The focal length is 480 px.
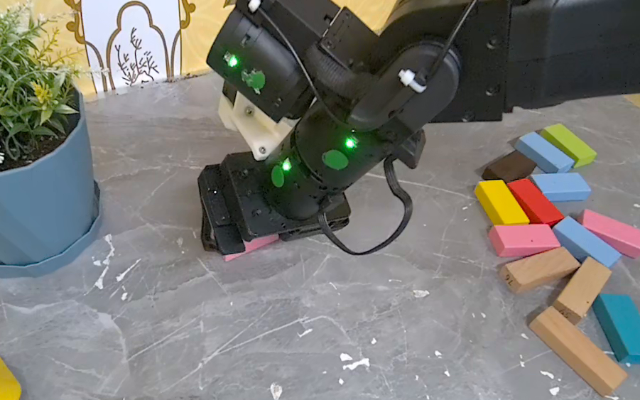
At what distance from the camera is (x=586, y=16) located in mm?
205

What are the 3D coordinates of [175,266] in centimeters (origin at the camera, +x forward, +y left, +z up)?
(42.8, 13.7, -5.8)

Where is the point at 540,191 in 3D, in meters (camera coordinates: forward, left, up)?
(0.559, -0.236, 0.006)

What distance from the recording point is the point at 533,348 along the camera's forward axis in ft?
1.426

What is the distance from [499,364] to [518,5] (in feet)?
0.973

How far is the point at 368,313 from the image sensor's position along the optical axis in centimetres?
42.9

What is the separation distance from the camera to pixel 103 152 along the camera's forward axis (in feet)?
1.693

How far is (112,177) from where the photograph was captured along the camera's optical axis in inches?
19.35

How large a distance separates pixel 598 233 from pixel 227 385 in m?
0.406

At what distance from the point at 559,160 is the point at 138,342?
0.510m

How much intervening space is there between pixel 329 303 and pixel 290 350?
0.059 m

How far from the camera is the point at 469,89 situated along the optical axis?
22.5 cm

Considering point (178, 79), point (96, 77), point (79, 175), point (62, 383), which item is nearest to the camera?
point (62, 383)

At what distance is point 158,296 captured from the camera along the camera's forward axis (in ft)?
1.326

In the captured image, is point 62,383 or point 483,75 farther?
point 62,383

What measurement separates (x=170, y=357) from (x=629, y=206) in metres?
0.527

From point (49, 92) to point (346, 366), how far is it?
0.981 ft

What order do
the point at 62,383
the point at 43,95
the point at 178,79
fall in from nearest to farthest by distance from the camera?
the point at 43,95
the point at 62,383
the point at 178,79

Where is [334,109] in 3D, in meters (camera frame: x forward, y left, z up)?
(0.243, -0.006, 0.041)

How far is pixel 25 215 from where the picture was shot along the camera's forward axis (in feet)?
1.109

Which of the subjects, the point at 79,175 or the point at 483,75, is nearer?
the point at 483,75

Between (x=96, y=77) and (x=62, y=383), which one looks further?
(x=96, y=77)

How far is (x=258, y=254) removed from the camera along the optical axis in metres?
0.454
